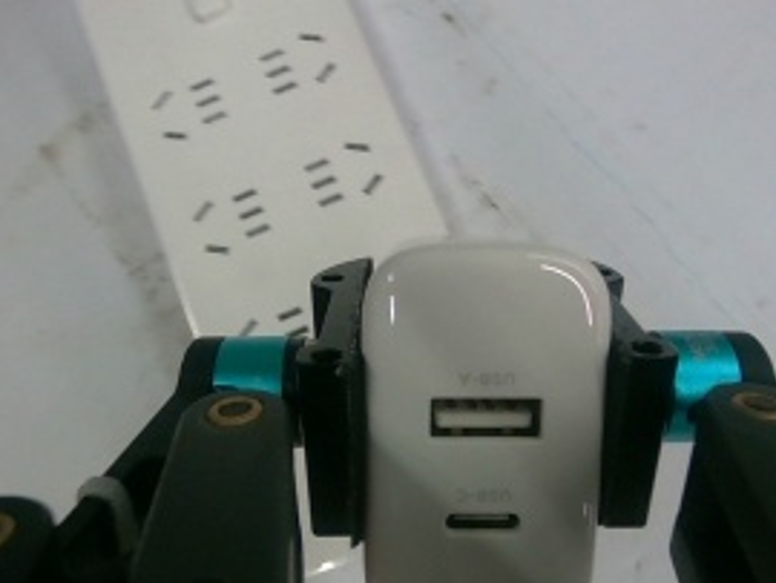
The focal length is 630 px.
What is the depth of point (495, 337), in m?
0.09
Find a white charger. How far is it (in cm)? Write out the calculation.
Location: (484, 320)
Edges: (372, 439), (602, 439)
Size in the image = 602 - 372 = 230 px
Physical size ~ 3.3 cm
Depth = focal length * physical size / size in the image = 630 * 3.3 / 230 = 9.0 cm
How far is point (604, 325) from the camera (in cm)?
8.9
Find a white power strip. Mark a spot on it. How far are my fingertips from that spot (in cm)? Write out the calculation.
Where the fingertips would meet: at (459, 380), depth ~ 11.2 cm
White power strip: at (274, 156), depth ~ 20.1 cm
Ahead = object depth - fingertip depth = 20.1 - 11.2 = 8.9 cm
Right of the fingertips ~ -5.2 cm
Down from the fingertips ~ -6.7 cm
Total distance = sqrt(ahead**2 + right**2 + down**2) = sqrt(8.9**2 + (-5.2)**2 + (-6.7)**2) = 12.3 cm
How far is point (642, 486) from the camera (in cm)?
9.2
